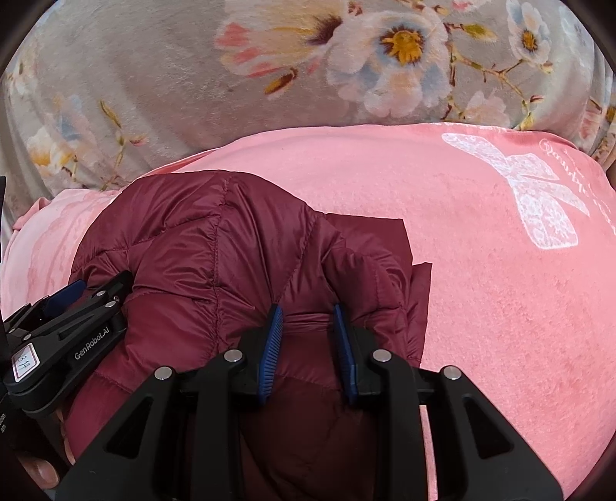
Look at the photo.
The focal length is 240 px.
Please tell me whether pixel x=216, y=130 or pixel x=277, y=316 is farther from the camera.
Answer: pixel x=216, y=130
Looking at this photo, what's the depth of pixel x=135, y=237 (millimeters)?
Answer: 142 millimetres
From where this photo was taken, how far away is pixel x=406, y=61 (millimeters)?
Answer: 248 millimetres
